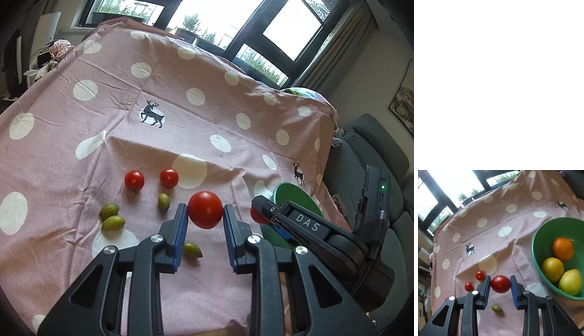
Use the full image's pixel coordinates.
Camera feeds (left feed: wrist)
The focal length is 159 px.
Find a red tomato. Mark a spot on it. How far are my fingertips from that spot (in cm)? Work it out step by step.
Where the fingertips would meet: at (207, 210), depth ≈ 13.1 cm
Red tomato: at (205, 210), depth ≈ 10.9 cm
Forward = object depth − fingertip depth = 10.9 − 13.1 = -2.2 cm
Right of the fingertips ≈ -0.1 cm
Down from the fingertips ≈ -0.6 cm
Distance = √(forward² + right² + down²) = √((-2.2)² + (-0.1)² + (-0.6)²) = 2.3 cm
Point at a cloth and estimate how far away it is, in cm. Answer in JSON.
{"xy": [181, 103], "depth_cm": 43.4}
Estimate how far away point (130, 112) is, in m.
0.322
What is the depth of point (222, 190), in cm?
29.7
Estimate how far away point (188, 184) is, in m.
0.279
